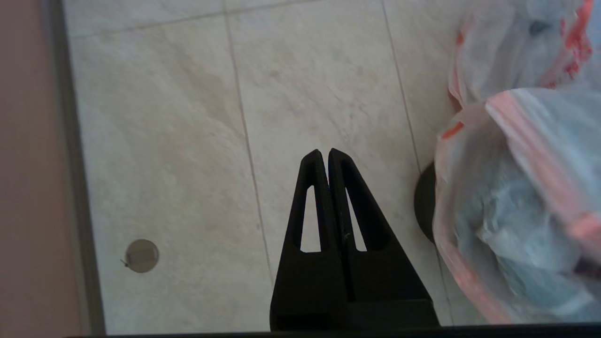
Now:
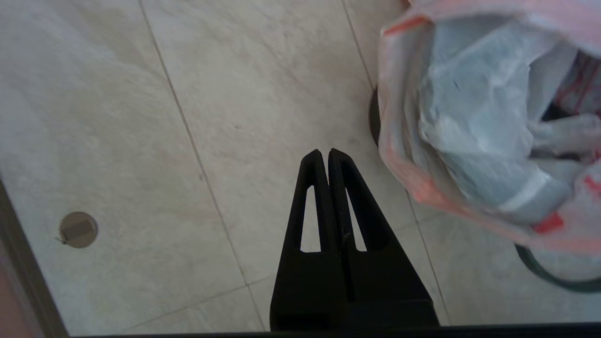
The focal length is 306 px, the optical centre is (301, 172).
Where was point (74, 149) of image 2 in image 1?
[155, 185]
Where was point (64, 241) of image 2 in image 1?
[126, 264]
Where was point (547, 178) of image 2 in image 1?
[591, 300]
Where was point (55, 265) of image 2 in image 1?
[113, 284]
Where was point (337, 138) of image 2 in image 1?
[383, 210]
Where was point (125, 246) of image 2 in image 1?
[178, 278]
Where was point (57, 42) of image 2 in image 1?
[163, 95]
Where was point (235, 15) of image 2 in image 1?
[311, 94]
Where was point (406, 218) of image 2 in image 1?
[438, 295]
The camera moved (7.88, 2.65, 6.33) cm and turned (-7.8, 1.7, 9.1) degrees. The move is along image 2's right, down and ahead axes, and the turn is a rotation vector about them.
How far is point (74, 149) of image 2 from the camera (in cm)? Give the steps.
In image 1: (155, 185)
Lens distortion: small
With the camera's turn undone = (155, 185) rotated by (7.8, -1.7, -9.1) degrees = (145, 167)
Shift in x = 145 - 74 = 71 px
Pixels from centre = 145 - 301 = -156 px
Depth = (focal length * move right - pixels from centre * move ahead) / shift = (306 * 7.88 - (-156) * 6.33) / 71 = (2411.28 - (-987.48)) / 71 = 3398.76 / 71 = 47.9 cm
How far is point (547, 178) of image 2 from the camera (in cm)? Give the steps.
In image 1: (591, 300)
Lens distortion: small
With the camera's turn undone = (591, 300) rotated by (7.8, -1.7, -9.1) degrees = (577, 208)
Shift in x = 577 - 547 = 30 px
Pixels from centre = 577 - 301 = 276 px
Depth = (focal length * move right - pixels from centre * move ahead) / shift = (306 * 7.88 - 276 * 6.33) / 30 = (2411.28 - 1747.08) / 30 = 664.2 / 30 = 22.1 cm
